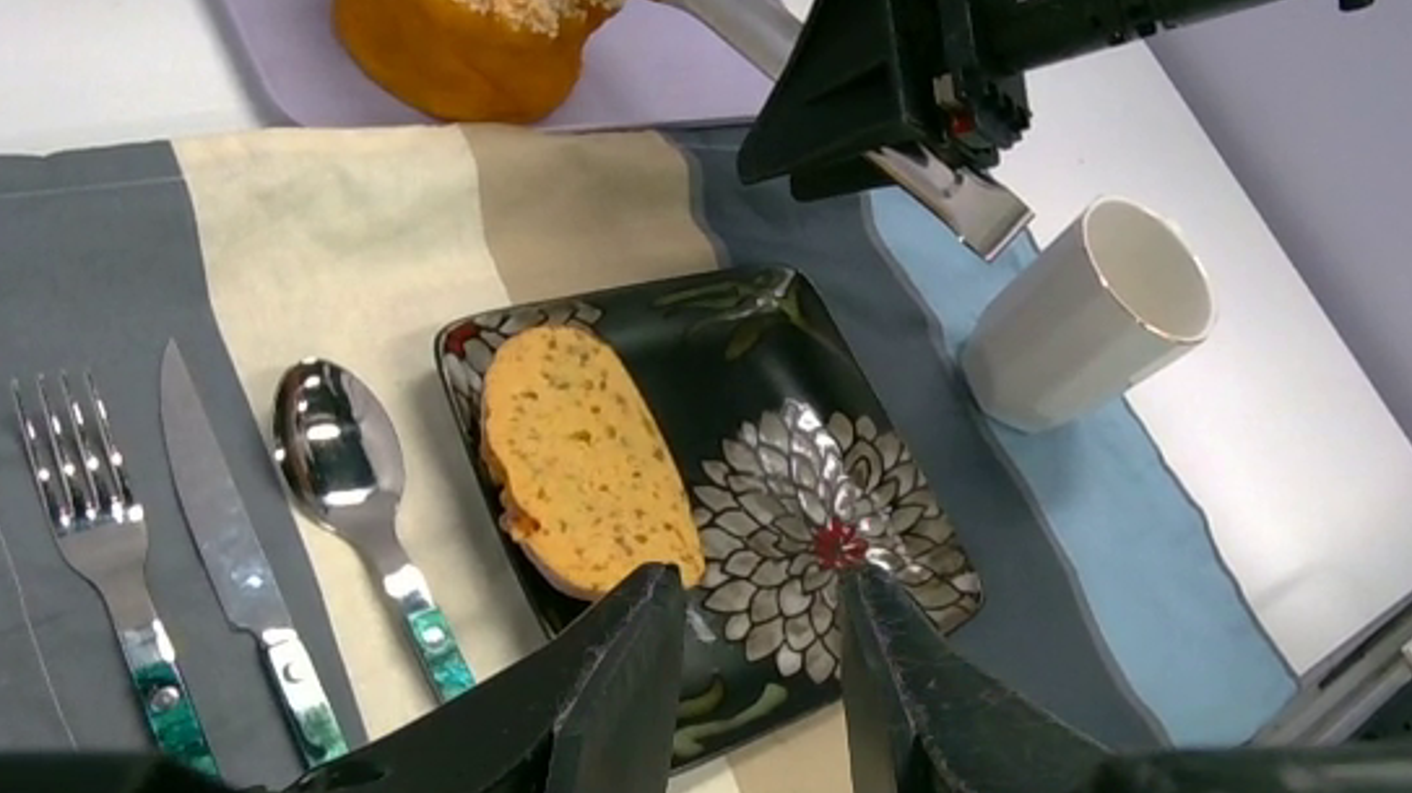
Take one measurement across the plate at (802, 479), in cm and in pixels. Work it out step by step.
True span ~ 19.4 cm
Opposite edges: (590, 294), (829, 703)
Apparent span = sqrt((829 - 590)**2 + (703 - 294)**2) = 474 px
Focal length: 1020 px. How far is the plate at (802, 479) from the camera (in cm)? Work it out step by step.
Depth = focal length * true span / apparent span = 1020 * 19.4 / 474 = 41.7 cm
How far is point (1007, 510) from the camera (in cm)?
51.1
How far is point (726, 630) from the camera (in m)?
0.400
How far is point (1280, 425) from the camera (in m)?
0.670
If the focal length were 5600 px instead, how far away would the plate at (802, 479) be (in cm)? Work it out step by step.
Depth = focal length * true span / apparent span = 5600 * 19.4 / 474 = 229.2 cm
